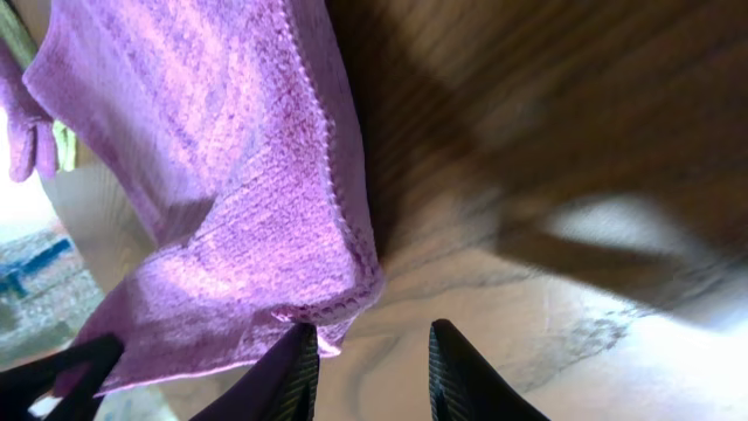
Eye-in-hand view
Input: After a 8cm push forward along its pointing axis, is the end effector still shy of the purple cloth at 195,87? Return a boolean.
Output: True
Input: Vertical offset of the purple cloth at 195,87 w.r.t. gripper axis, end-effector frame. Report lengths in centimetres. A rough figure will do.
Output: About 5cm up.
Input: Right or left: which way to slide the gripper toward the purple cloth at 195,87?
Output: left
